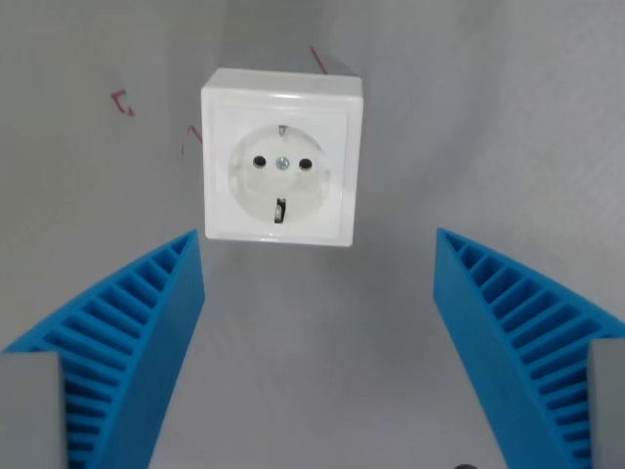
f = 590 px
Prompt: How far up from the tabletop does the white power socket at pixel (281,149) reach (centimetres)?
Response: around 5 centimetres

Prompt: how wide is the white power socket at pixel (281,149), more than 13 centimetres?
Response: nope

